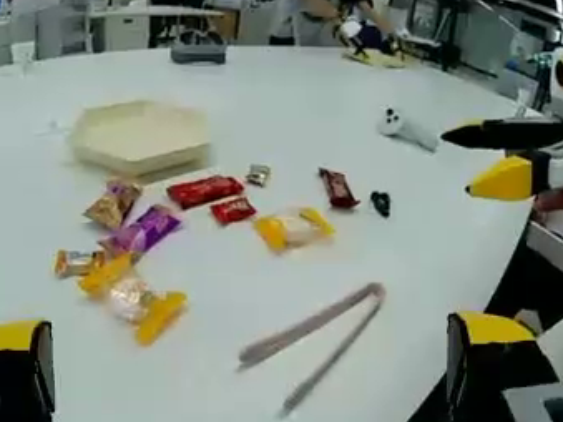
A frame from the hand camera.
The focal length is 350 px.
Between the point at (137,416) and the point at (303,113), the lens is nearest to the point at (137,416).
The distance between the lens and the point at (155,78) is 753 millimeters.
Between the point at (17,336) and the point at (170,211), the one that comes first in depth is the point at (17,336).
